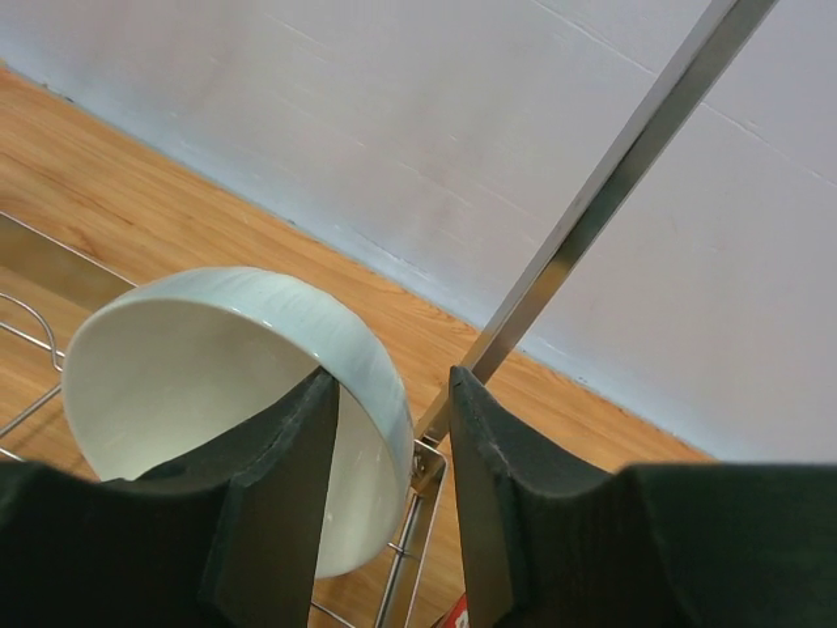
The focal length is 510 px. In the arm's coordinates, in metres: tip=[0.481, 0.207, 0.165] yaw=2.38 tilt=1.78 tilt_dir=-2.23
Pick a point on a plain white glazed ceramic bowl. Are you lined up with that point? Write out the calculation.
Plain white glazed ceramic bowl: pixel (196, 349)
Where the gripper would land if lowered straight down: (387, 386)
Gap right in the image ≈ -0.058 m
Gap up in the image ≈ 0.020 m
Image right, in the arm's axes = (cos(yaw), sin(yaw)) = (cos(2.38), sin(2.38)) = (-0.724, 0.690)
Image up, in the arm's axes = (-sin(yaw), cos(yaw)) = (-0.690, -0.724)
Move = gap right × image right + gap up × image up = -0.058 × (-0.724, 0.690) + 0.020 × (-0.690, -0.724) = (0.028, -0.054) m
Goal = tip + move = (0.481, 0.207) + (0.028, -0.054) = (0.509, 0.153) m
Length of the move = √(0.028² + (-0.054)²) = 0.061 m
Lined up (within 0.02 m)? 0.061 ≥ 0.02, so no
